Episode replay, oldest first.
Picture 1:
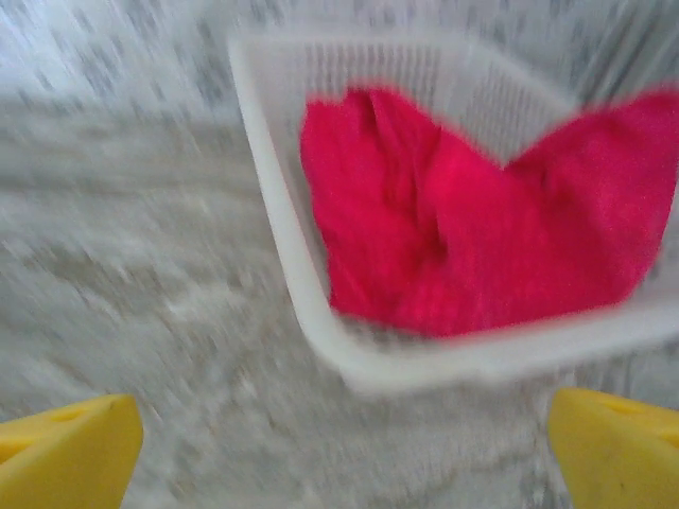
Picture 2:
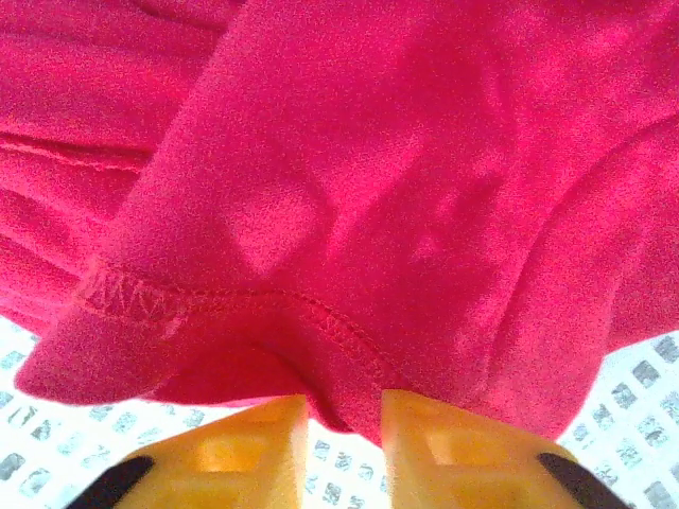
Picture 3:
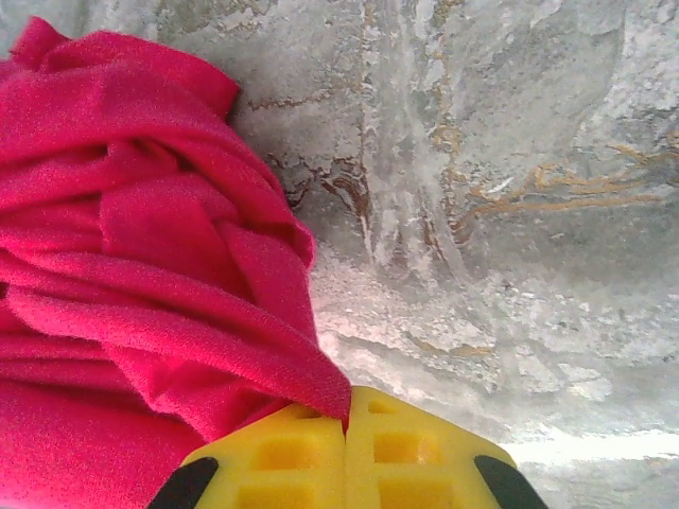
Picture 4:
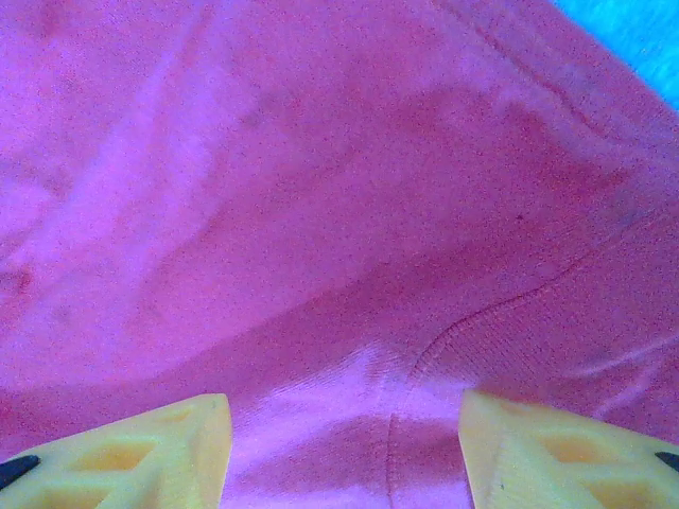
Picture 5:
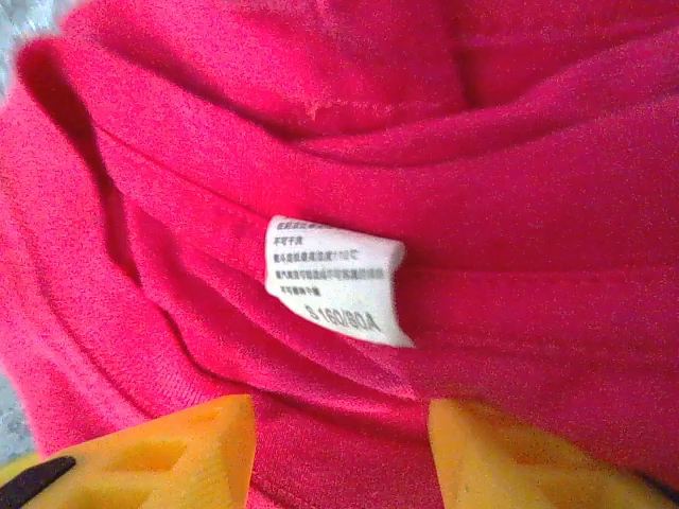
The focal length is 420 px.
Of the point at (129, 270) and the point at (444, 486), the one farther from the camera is the point at (129, 270).
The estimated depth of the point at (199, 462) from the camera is 2.5 inches.
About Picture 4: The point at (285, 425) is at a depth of 4.9 inches.
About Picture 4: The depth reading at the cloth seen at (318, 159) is 4.5 inches.
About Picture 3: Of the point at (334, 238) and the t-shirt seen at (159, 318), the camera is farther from the point at (334, 238).
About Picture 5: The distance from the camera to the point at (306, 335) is 3.9 inches.
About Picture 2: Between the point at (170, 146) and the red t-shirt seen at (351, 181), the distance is 1.2 inches.
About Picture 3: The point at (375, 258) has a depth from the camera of 7.5 inches.
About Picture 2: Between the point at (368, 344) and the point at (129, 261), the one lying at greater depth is the point at (368, 344).
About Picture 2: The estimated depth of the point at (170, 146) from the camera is 2.5 inches.
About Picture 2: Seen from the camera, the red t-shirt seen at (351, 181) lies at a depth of 2.9 inches.
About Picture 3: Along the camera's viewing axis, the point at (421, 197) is 6.7 inches out.
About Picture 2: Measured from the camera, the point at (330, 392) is 3.8 inches away.
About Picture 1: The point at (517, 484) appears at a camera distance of 8.9 inches.
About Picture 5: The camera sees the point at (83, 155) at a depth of 5.1 inches.
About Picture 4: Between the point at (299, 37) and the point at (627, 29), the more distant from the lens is the point at (299, 37).
